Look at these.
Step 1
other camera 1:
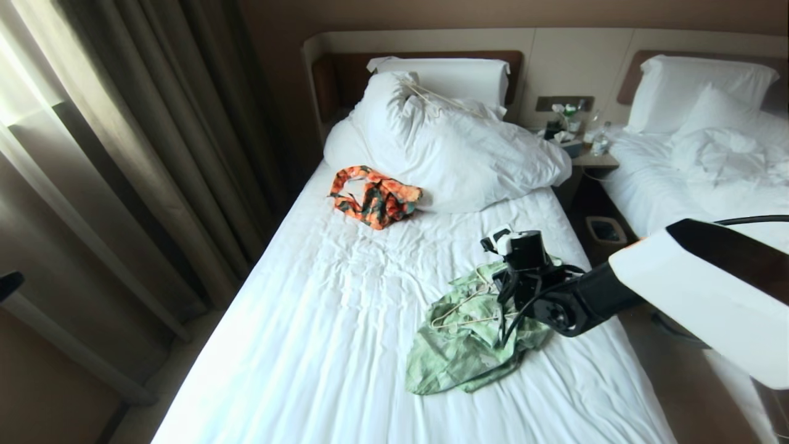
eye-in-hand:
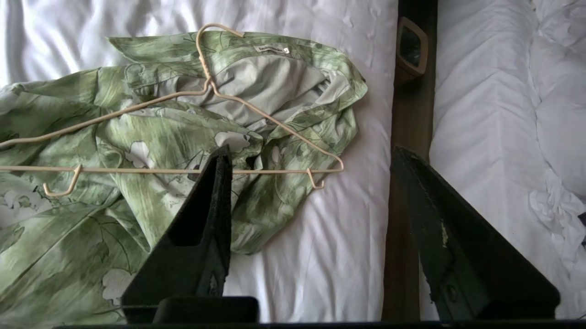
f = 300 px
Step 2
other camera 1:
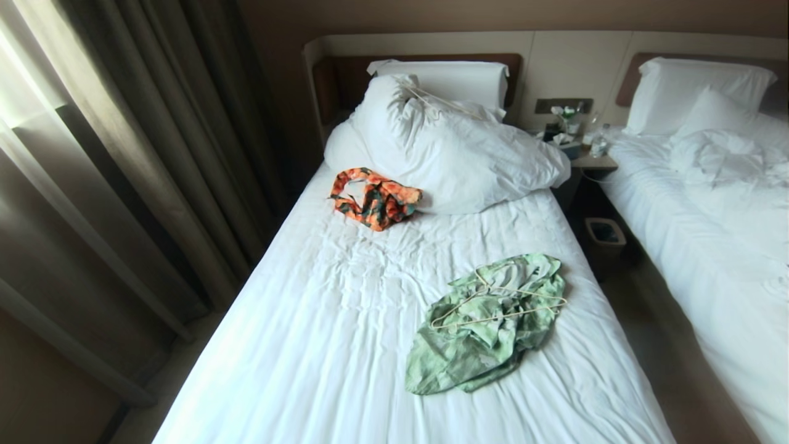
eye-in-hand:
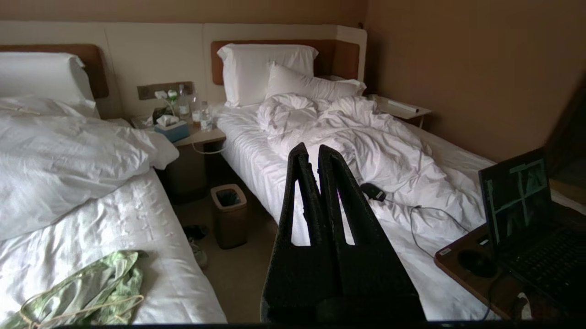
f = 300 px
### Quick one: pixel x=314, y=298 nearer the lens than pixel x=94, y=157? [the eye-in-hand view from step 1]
no

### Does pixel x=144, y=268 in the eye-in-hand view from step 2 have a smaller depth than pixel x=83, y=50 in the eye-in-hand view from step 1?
no

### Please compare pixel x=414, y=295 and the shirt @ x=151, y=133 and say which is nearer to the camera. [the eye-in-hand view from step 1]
the shirt @ x=151, y=133

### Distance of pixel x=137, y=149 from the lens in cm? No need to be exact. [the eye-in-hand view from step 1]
32 cm

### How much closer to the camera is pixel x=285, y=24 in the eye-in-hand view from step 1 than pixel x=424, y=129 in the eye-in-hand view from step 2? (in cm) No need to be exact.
208 cm

